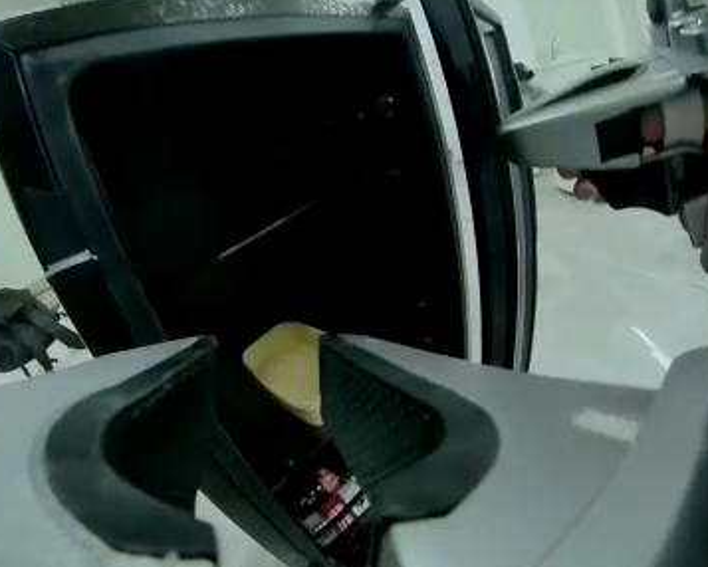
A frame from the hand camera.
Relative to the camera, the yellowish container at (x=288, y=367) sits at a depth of 47 centimeters.
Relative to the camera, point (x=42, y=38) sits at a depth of 5 centimeters.
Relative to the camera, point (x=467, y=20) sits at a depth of 23 centimeters.
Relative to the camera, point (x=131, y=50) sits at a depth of 8 centimeters.
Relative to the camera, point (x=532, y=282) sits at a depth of 72 centimeters.
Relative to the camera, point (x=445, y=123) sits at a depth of 31 centimeters.
